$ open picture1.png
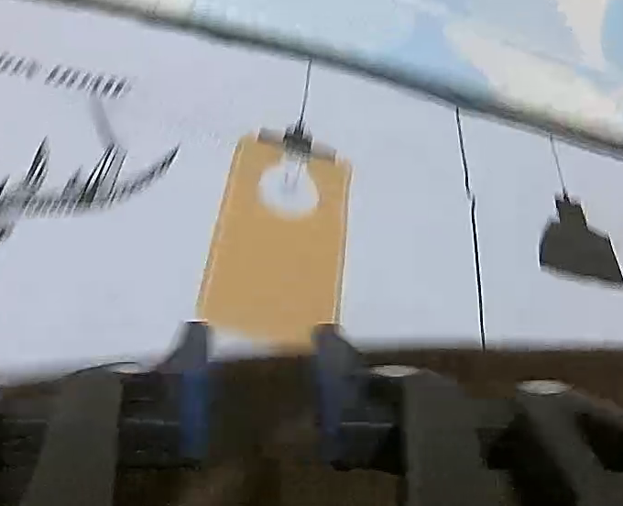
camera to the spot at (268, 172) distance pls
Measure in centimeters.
35.7 centimeters
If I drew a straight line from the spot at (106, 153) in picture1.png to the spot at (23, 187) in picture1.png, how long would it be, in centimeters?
4.8 centimeters
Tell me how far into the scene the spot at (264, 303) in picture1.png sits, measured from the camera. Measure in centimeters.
30.7 centimeters
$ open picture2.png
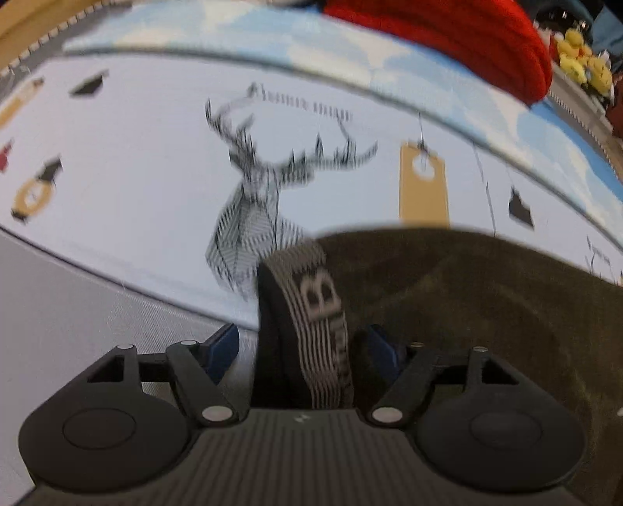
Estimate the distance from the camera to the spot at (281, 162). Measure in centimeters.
27.8 centimeters
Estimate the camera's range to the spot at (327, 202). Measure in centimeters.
26.7 centimeters
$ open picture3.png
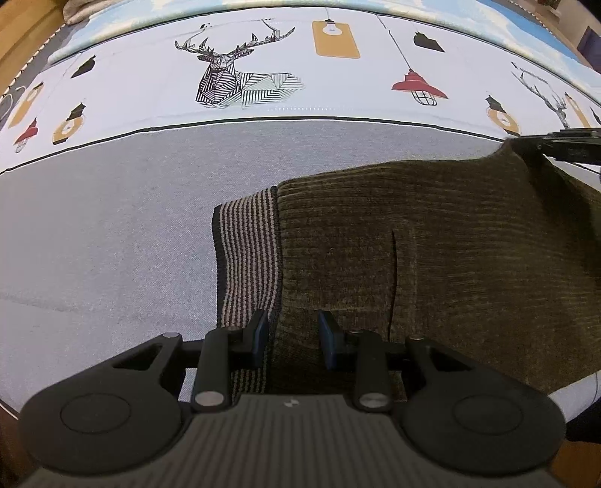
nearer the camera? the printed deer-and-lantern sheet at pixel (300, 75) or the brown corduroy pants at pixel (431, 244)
The brown corduroy pants
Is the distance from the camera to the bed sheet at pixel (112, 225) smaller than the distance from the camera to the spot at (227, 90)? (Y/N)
Y
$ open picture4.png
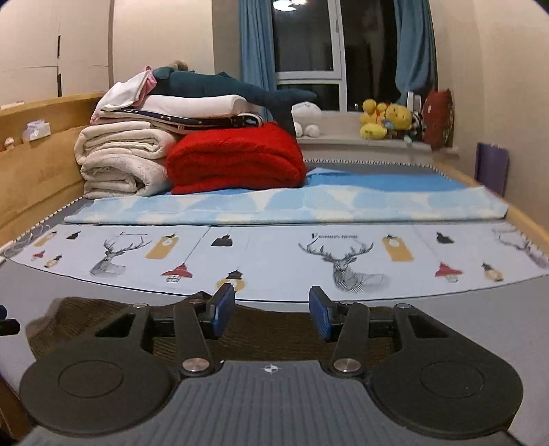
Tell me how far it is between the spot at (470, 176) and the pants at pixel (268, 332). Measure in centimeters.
166.0 centimeters
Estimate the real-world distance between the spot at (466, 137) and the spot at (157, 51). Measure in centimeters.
210.6 centimeters
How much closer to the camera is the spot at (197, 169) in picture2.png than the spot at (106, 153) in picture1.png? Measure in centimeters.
7.7 centimeters
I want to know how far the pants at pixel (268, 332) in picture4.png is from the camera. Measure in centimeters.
36.1 centimeters
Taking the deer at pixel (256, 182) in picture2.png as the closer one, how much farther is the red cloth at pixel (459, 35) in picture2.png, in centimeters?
16.7 centimeters
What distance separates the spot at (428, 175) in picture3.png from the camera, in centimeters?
18.0 centimeters
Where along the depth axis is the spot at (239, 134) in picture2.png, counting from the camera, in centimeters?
28.5 centimeters
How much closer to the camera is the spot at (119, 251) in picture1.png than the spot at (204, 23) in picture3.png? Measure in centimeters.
5.7 centimeters
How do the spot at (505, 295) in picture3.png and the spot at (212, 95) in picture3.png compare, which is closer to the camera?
The spot at (505, 295) in picture3.png
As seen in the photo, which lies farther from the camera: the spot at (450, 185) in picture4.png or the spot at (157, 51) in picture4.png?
The spot at (157, 51) in picture4.png
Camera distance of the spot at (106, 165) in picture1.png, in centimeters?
33.0 centimeters
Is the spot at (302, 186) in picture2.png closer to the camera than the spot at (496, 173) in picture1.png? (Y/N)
Y
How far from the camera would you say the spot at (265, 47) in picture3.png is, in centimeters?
32.1 centimeters
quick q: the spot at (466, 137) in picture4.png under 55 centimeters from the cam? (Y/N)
N
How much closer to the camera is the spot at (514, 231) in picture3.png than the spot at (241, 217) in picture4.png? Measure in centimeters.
64.3 centimeters
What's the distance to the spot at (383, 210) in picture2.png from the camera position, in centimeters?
27.6 centimeters
